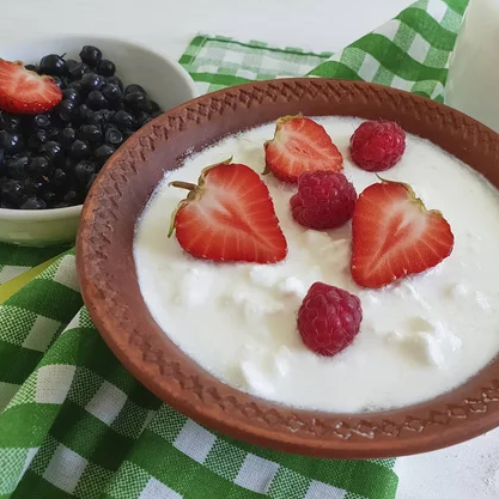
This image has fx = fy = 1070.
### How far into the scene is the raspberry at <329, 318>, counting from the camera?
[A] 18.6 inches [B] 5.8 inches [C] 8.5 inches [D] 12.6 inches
[D]

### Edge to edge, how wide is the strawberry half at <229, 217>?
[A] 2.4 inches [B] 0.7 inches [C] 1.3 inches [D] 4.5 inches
[C]

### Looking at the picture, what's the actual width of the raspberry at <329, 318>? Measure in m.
0.021 meters

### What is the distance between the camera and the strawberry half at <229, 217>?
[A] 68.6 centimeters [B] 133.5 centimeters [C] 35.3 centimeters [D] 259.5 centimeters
[C]

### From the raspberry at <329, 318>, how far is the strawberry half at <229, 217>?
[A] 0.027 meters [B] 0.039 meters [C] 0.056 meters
[C]

